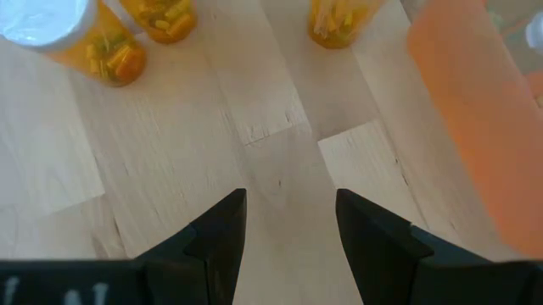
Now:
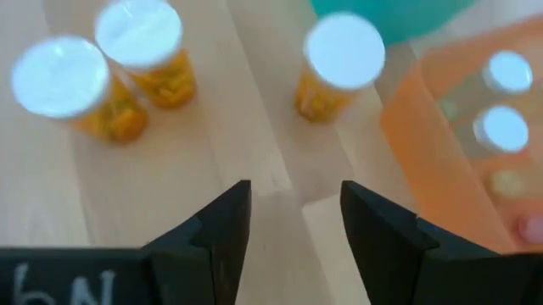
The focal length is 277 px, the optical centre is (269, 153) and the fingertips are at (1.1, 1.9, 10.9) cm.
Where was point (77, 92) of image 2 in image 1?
[59, 16]
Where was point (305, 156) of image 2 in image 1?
[320, 87]
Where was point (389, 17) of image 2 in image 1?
out of view
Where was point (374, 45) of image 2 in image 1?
out of view
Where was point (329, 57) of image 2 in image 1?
out of view
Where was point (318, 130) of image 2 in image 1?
[334, 56]
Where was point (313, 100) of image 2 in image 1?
[327, 19]
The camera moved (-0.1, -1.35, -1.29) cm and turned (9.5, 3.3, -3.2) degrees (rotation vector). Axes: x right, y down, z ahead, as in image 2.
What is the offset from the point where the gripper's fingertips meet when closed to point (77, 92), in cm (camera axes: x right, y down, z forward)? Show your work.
Match in image 1: (59, 16)
Lens distortion: small
With the camera's turn undone = (59, 16) rotated by (-9.5, -3.3, 3.2) degrees = (55, 53)
Parallax in y = 53 - 92 = -39 px
Pixels from centre = 53 - 153 = -100 px
Depth = (focal length × move down - pixels from centre × move ahead) / parallax = (277 × (-1.35) - (-100) × (-1.29)) / (-39) = (-373.95 - 129) / (-39) = -502.95 / (-39) = 12.9 cm
Right of the camera ≈ -9.1 cm
Down from the camera ≈ -2.9 cm
Offset = (right, down, depth) - fingertips = (-9.1, -2.9, 12.9) - (1.1, 1.9, 10.9) = (-10.2, -4.8, 2.0) cm
If I closed now, would that point be between the fingertips? no
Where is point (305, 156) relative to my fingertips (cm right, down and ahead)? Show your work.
Match in image 1: (320, 87)
Lens distortion: small
With the camera's turn undone = (320, 87) rotated by (-9.5, -3.3, 3.2) degrees = (305, 137)
Parallax in y = 137 - 156 = -19 px
Pixels from centre = 137 - 153 = -16 px
Depth = (focal length × move down - pixels from centre × move ahead) / parallax = (277 × (-1.35) - (-16) × (-1.29)) / (-19) = (-373.95 - 20.64) / (-19) = -394.59 / (-19) = 20.8 cm
Right of the camera = (x - centre x) × depth / focal length = (305 - 269) × 20.8 / 277 = 2.7 cm
Down from the camera = (y - centre y) × depth / focal length = (156 - 153) × 20.8 / 277 = 0.2 cm
Offset = (right, down, depth) - fingertips = (2.7, 0.2, 20.8) - (1.1, 1.9, 10.9) = (1.6, -1.7, 9.9) cm
If I closed now, would that point be between the fingertips? no
